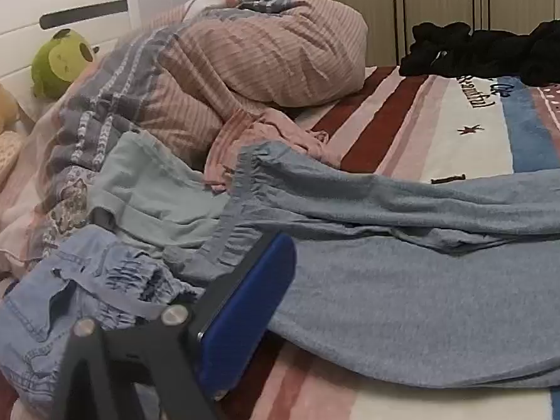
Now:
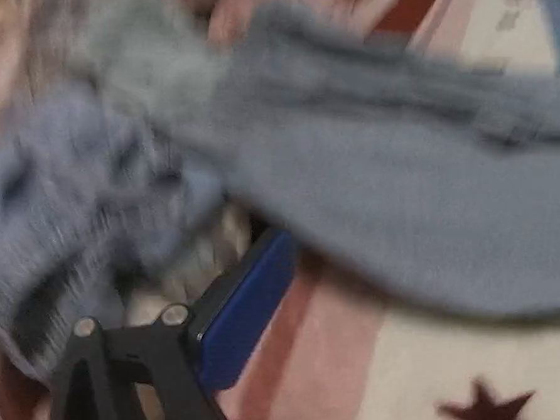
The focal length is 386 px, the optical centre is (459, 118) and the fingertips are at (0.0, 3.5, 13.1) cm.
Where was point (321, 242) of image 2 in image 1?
[304, 345]
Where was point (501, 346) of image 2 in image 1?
[452, 410]
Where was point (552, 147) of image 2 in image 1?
[505, 241]
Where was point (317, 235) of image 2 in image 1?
[301, 340]
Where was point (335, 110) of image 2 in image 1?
[315, 234]
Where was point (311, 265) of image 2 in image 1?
[301, 362]
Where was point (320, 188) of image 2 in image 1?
[303, 304]
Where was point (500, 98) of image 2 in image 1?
[455, 206]
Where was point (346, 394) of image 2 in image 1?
out of view
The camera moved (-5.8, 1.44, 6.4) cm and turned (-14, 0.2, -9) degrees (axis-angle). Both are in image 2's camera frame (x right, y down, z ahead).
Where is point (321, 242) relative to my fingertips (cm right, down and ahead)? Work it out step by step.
Same point in image 1: (304, 345)
Lens distortion: too large to triangulate
Estimated depth ≈ 22.6 cm
Right of the camera ≈ -8.8 cm
Down from the camera ≈ 7.9 cm
From the fingertips = (right, down, depth) − fingertips = (-8.8, 7.9, 22.6) − (0.0, 3.5, 13.1) = (-8.8, 4.4, 9.5) cm
Between the fingers? no
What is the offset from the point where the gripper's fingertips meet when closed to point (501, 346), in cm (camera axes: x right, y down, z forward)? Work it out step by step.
Same point in image 1: (452, 410)
Lens distortion: too large to triangulate
Estimated depth ≈ 19.1 cm
Right of the camera ≈ 2.4 cm
Down from the camera ≈ 13.0 cm
From the fingertips = (right, down, depth) − fingertips = (2.4, 13.0, 19.1) − (0.0, 3.5, 13.1) = (2.4, 9.5, 6.0) cm
Between the fingers? no
